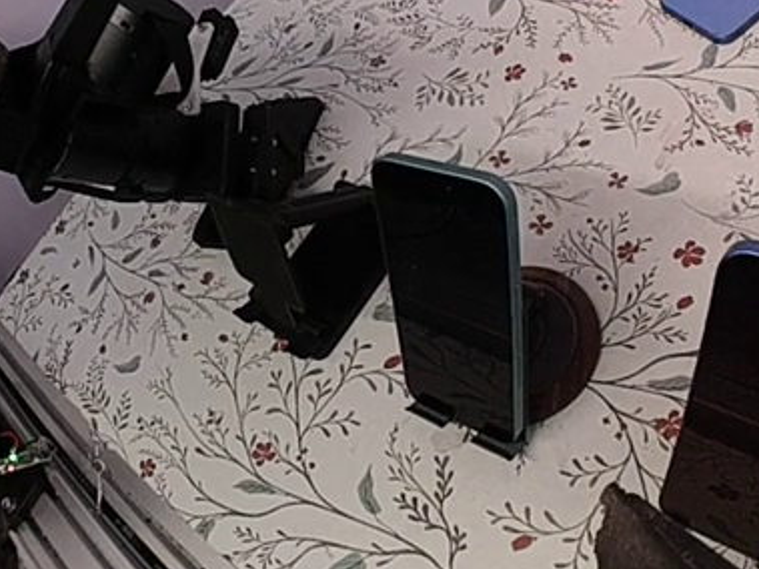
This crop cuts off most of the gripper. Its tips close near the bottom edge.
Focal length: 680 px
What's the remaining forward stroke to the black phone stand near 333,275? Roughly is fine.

305 mm

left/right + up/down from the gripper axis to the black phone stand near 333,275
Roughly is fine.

right: 22 mm and down: 138 mm

